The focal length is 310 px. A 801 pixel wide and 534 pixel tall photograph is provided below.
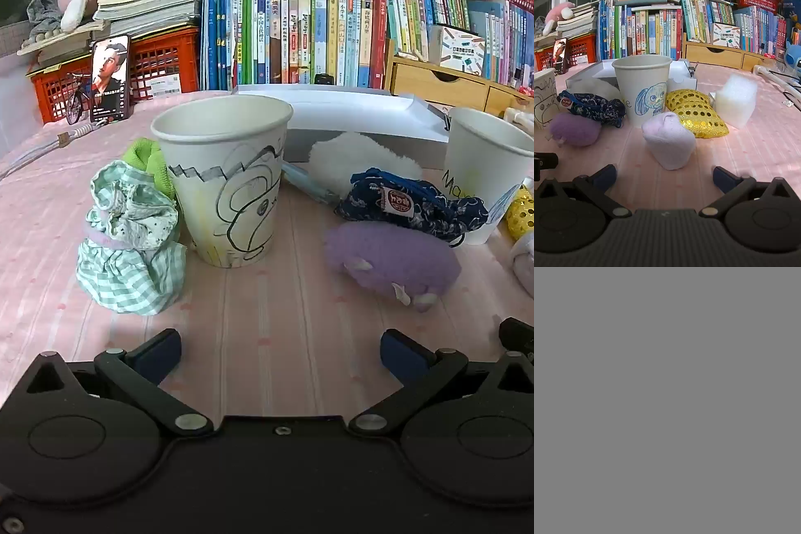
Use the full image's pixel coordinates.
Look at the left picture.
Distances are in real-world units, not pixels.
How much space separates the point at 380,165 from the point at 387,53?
0.472m

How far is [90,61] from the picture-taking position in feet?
1.347

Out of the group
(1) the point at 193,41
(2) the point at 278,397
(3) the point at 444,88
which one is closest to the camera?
(2) the point at 278,397

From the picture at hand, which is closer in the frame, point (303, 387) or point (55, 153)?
point (303, 387)

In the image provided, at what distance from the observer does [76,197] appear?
260 millimetres

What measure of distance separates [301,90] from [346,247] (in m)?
0.372

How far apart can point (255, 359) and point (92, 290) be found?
0.346ft

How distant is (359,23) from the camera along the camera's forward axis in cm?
44.3

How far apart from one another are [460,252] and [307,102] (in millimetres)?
349

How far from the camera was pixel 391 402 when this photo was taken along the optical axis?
0.065 meters

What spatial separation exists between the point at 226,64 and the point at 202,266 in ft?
1.565

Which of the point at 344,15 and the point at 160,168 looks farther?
the point at 344,15

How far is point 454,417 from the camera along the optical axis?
53 millimetres

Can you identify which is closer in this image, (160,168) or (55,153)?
(160,168)

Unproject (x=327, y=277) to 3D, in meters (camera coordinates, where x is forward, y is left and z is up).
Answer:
(0.182, -0.036, -0.006)

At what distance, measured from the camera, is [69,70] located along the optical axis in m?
0.421

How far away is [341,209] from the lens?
195mm

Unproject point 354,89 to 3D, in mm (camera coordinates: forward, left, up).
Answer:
(421, -138, 287)

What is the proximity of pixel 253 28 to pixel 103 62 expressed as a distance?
284 millimetres

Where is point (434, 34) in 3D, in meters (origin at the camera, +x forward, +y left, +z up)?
(0.432, -0.346, 0.489)

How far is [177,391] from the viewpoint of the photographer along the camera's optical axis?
134mm

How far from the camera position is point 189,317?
0.164 metres

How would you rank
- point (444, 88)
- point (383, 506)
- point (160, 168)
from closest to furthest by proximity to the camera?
point (383, 506)
point (160, 168)
point (444, 88)
